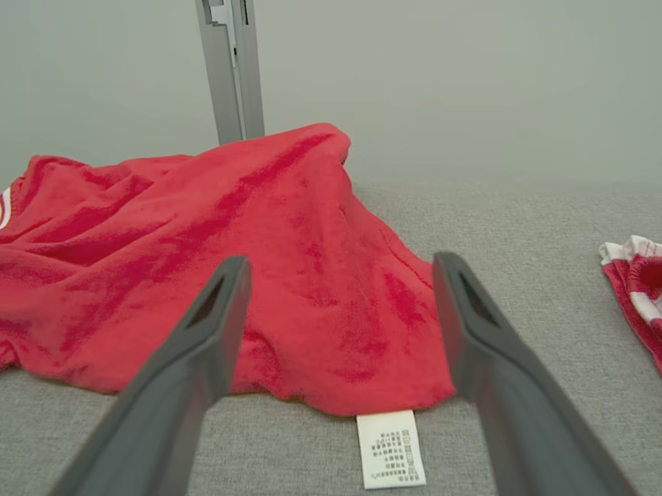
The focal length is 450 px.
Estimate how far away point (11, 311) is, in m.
0.235
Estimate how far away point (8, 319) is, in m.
0.234
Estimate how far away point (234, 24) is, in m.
0.639
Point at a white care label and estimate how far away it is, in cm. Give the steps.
Position in the image: (387, 432)
Edges: (361, 453), (418, 447)
Span in pixels = sqrt((418 - 361)^2 + (453 - 447)^2) = 57 px
True span: about 2.5 cm
Distance = focal length * true span / span in pixels = 450 * 2.5 / 57 = 19.7 cm
